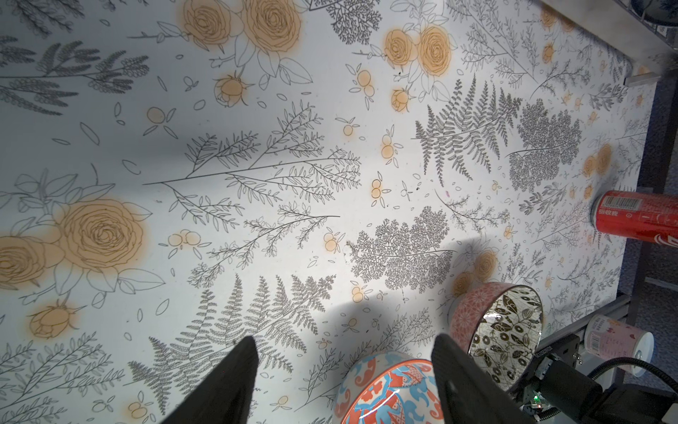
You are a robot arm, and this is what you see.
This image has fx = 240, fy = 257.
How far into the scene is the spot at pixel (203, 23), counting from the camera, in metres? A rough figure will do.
0.15 m
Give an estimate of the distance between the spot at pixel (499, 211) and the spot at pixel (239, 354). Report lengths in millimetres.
318 mm
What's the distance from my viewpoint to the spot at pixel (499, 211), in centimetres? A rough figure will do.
30 cm
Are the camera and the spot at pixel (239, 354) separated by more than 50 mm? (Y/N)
Y
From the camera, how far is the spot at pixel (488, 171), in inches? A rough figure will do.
11 in
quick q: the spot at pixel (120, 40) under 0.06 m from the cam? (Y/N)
N
